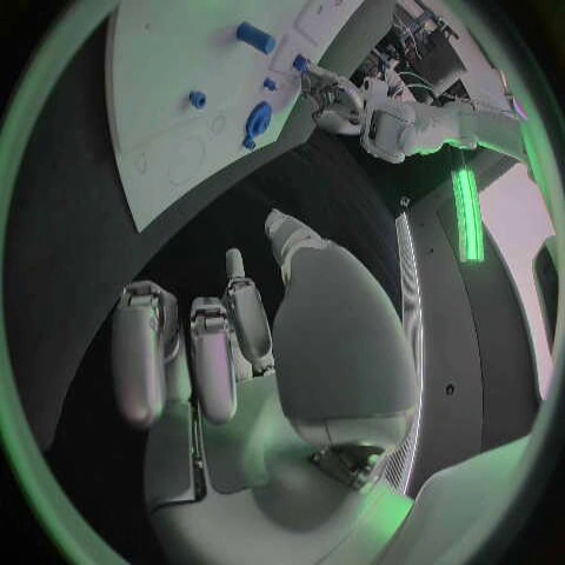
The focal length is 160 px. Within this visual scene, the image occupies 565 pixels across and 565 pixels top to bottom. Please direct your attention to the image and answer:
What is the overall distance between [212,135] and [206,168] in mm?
55

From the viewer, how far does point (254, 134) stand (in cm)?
24.8

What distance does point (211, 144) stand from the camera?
0.192 metres

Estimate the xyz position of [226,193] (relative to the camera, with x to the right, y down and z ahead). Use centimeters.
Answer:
(-13.3, -18.3, 37.2)

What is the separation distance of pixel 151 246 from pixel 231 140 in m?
0.206

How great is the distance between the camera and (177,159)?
0.155m

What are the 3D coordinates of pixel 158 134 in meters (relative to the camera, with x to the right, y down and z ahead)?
(-0.120, -0.118, 0.105)

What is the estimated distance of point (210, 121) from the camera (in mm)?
156

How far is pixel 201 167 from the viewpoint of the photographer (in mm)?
213

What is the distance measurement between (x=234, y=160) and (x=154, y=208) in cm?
18.4

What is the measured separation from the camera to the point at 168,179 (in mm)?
165

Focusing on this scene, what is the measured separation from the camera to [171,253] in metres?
0.272

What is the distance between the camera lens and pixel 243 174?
15.85 inches

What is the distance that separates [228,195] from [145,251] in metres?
0.234

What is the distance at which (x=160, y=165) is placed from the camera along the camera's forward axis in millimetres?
137

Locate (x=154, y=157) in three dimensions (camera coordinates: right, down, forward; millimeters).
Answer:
(-134, -109, 120)

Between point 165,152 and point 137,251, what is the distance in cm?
14.3
